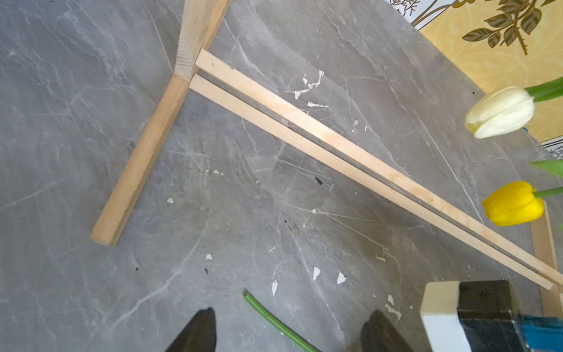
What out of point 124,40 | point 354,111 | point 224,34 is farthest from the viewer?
point 354,111

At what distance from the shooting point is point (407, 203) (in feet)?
0.99

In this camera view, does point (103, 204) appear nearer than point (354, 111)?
Yes

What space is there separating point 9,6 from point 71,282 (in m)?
0.18

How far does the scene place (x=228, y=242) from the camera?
0.22m

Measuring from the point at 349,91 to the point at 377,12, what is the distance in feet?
0.57

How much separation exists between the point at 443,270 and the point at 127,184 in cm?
35.1

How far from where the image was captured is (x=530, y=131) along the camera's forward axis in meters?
0.62

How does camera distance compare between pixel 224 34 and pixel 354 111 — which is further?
pixel 354 111

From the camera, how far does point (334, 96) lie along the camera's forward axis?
0.32 m

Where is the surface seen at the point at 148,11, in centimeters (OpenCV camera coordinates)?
(-11.8, -13.6, 23.6)

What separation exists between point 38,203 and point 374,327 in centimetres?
20.0

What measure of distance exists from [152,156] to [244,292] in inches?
4.65

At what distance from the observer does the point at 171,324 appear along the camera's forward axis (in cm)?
18.4

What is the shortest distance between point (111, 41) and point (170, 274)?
6.98 inches

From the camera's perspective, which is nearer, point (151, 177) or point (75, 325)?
point (75, 325)

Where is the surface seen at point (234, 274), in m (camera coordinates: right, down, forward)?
(-0.037, 0.072, 0.212)

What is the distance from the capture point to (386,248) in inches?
11.54

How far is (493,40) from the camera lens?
0.48 m

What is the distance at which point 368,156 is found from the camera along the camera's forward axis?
9.96 inches

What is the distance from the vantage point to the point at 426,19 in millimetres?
478

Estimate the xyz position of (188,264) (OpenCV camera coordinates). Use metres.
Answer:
(-0.069, 0.061, 0.198)

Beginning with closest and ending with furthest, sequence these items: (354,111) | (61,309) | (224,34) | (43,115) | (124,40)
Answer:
(61,309) → (43,115) → (124,40) → (224,34) → (354,111)
